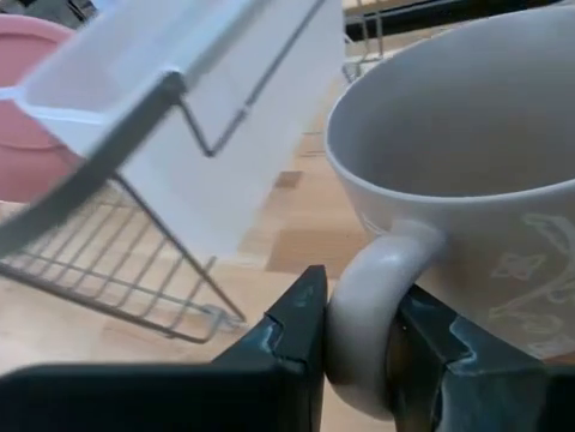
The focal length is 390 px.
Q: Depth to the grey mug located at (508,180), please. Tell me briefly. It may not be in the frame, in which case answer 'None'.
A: The z-distance from the camera to the grey mug located at (508,180) is 159 mm.
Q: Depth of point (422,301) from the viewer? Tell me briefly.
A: Point (422,301) sits 77 mm from the camera.
